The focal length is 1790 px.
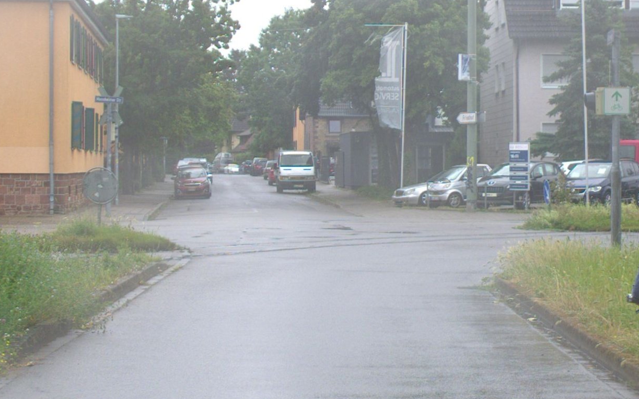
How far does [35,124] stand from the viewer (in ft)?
180

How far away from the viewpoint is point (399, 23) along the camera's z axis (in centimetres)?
7090

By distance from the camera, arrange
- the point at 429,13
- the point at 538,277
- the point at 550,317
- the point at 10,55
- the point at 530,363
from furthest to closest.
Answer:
the point at 429,13 > the point at 10,55 > the point at 538,277 > the point at 550,317 > the point at 530,363

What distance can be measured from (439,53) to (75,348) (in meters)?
56.9

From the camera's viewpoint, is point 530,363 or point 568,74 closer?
point 530,363

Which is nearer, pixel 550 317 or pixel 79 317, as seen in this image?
pixel 79 317

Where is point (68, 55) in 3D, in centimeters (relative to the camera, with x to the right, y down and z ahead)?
(-766, -436, 5474)

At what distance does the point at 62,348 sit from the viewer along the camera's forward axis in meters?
14.8

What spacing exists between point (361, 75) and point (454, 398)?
61496 mm

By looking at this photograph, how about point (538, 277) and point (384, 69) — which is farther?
point (384, 69)

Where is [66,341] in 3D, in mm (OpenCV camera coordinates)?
(-2151, 1200, 15248)

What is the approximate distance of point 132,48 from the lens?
76.9m

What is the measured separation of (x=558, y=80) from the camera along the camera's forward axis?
247 feet

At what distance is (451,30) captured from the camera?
70.7 meters

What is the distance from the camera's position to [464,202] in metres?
62.5

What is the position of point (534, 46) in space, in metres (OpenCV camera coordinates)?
(9.07, -6.41, 75.28)

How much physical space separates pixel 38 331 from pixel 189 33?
65920 mm

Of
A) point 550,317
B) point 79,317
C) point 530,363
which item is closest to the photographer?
point 530,363

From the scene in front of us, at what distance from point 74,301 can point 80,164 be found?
40072 mm

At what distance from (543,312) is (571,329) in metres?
2.31

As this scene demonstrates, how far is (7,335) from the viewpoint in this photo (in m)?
13.7

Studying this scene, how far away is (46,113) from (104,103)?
9.93 m

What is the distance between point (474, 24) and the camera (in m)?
71.0
